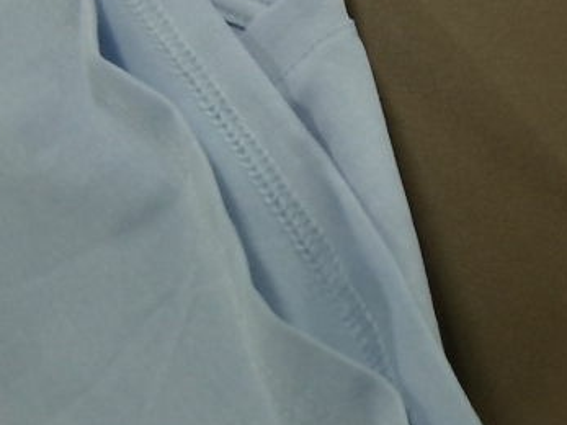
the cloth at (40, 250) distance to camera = 9 in
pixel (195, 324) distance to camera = 8 in
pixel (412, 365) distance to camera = 7 in
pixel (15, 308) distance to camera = 9 in
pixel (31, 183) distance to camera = 9 in
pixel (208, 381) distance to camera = 8 in
